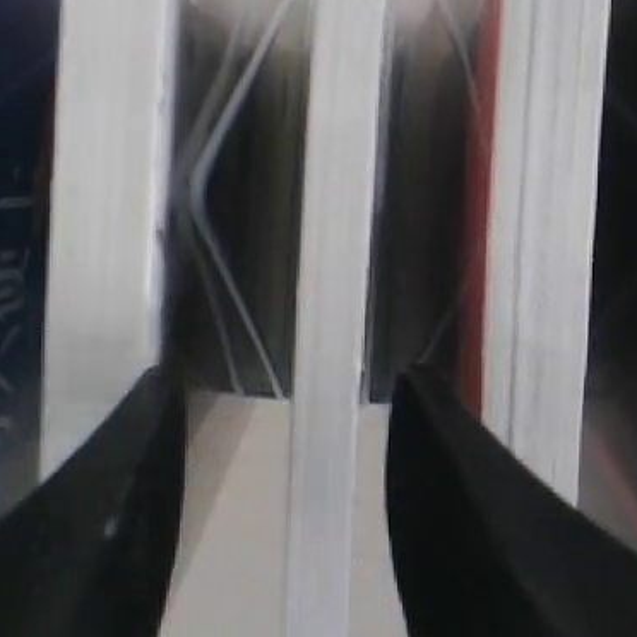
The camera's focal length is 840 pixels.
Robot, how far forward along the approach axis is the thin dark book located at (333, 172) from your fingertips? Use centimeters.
2.9 centimeters.
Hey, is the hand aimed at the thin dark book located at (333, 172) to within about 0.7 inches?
No.
